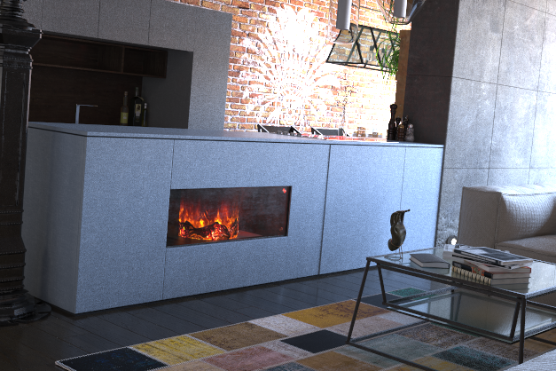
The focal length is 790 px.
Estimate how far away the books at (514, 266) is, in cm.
323.0
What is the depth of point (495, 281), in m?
3.22
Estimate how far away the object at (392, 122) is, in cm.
589.6
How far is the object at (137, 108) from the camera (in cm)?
709.4
